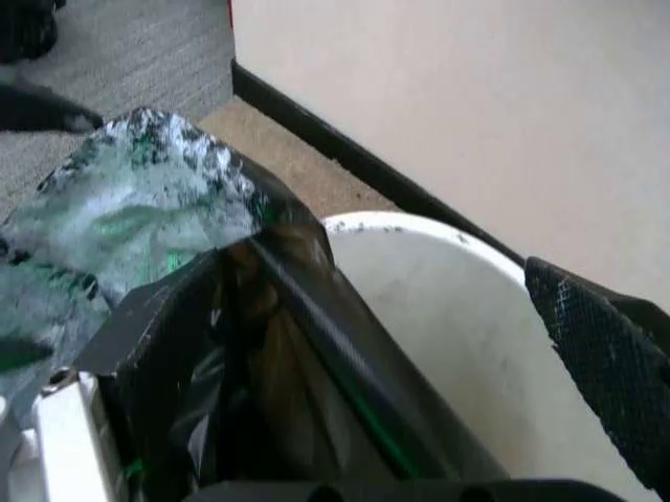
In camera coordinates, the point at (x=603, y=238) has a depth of 44.7 centimetres.
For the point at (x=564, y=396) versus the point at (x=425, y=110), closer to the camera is the point at (x=564, y=396).
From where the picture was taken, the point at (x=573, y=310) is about 9.3 centimetres away.
